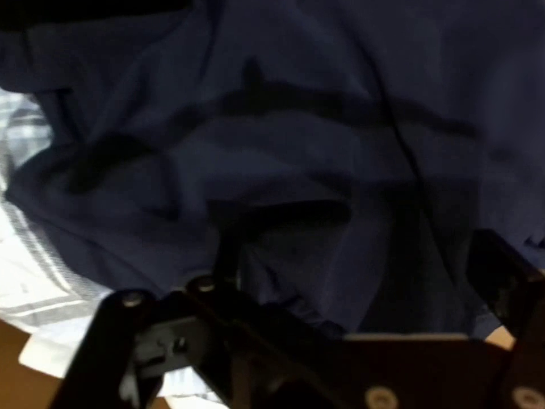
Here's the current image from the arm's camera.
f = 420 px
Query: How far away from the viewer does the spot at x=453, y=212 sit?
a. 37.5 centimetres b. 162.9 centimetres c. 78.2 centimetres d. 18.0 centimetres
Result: d.
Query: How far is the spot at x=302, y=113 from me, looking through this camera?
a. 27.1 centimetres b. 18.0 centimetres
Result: b.
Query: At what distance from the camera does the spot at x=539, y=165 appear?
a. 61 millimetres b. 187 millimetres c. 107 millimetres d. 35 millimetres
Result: b.
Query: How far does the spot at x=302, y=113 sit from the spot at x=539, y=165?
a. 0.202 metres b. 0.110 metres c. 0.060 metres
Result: b.
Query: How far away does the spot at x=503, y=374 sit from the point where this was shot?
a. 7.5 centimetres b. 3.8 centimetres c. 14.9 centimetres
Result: a.
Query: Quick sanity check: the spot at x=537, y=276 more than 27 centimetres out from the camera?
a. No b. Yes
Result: a.
